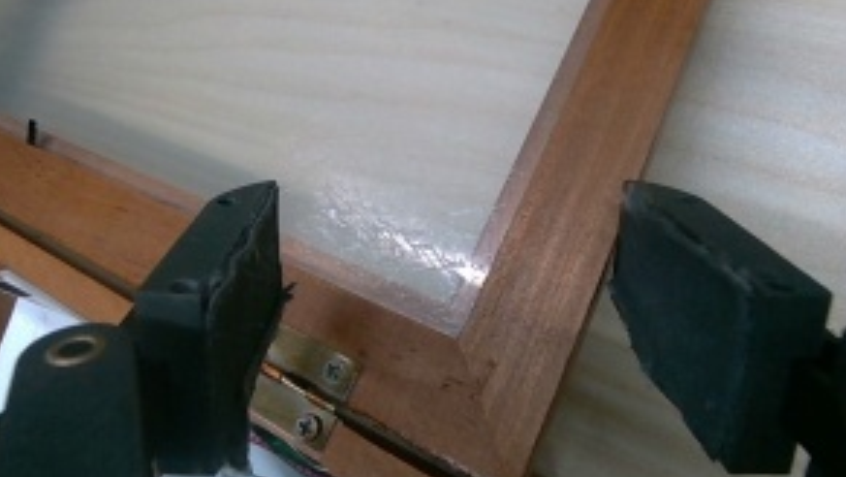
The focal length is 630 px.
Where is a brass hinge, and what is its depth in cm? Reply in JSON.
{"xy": [306, 379], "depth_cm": 10.8}
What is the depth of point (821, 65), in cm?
14.0
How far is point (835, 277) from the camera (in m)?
0.126
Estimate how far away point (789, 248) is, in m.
0.131
